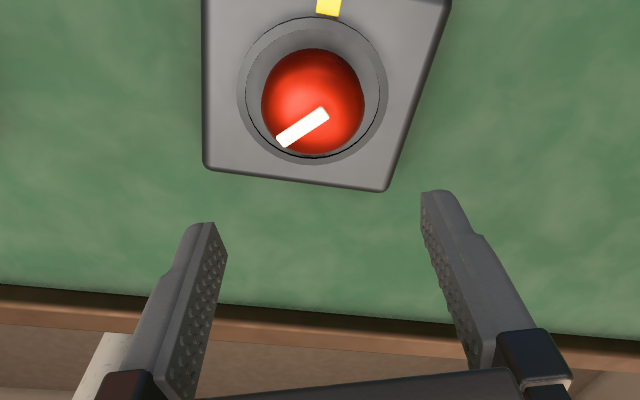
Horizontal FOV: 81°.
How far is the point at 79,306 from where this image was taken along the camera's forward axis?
13.49 inches

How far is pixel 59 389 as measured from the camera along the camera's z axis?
2100 mm

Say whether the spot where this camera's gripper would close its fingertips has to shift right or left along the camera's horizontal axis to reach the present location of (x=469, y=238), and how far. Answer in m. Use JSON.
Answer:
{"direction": "right", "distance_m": 0.041}

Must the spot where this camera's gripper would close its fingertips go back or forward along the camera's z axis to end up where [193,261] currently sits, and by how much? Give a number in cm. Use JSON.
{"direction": "back", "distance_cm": 1.8}

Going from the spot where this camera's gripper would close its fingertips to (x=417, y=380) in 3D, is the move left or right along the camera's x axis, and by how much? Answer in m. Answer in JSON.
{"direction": "right", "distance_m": 0.017}

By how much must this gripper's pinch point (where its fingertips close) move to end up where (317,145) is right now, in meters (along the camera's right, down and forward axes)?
(-0.001, -0.038, 0.076)

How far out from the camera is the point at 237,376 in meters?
2.068

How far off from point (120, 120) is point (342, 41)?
0.162m

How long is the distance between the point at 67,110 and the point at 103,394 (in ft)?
0.767

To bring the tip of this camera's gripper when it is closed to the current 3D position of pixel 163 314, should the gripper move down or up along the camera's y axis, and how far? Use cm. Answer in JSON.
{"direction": "down", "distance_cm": 2.1}

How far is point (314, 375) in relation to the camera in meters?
2.083

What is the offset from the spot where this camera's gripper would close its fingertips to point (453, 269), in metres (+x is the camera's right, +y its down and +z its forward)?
(0.034, 0.009, -0.035)

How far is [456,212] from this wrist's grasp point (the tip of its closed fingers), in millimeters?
45

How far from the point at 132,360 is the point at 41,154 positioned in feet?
0.820

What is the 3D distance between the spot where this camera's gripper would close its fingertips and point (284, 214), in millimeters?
181

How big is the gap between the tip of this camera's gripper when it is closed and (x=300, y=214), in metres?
0.180

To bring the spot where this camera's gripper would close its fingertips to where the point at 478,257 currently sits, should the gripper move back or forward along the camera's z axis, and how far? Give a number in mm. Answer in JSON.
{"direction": "back", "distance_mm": 34}

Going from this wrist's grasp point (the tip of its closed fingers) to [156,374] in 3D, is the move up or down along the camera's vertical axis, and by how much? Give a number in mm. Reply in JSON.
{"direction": "down", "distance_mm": 31}

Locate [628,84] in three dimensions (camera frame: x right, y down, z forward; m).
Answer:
(0.205, -0.077, 0.250)

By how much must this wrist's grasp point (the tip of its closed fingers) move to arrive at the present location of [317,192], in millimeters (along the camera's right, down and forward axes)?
(-2, -15, 166)
